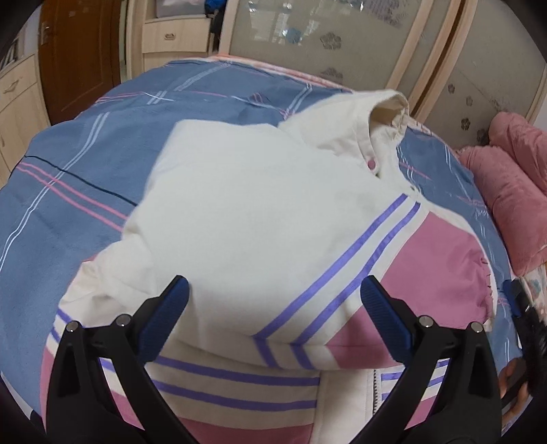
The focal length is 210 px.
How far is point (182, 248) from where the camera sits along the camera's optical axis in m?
0.127

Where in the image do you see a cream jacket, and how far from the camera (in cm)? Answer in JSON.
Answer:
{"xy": [246, 211], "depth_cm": 14.4}

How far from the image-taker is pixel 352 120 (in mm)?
256

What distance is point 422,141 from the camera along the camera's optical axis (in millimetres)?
569

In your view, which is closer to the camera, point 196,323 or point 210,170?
point 196,323

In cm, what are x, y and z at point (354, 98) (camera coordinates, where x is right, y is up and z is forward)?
(12.2, 18.1, 26.2)

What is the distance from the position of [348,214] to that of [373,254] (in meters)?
0.036

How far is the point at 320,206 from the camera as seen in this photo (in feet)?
0.509

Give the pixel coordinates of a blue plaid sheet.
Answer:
[85,177]

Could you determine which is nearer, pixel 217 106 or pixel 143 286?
pixel 143 286

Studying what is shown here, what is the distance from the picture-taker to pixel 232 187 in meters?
0.152

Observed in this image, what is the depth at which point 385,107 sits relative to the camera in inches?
14.77

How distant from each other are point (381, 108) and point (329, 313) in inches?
17.98

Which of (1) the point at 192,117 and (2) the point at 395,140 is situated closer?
(1) the point at 192,117

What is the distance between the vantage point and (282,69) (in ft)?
2.176

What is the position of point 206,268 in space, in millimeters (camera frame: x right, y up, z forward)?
(-41, -30, 122)

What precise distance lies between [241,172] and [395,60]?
3.101ft

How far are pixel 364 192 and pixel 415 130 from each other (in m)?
0.725

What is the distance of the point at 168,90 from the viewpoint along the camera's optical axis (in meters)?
0.358

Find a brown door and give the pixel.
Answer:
(78,58)
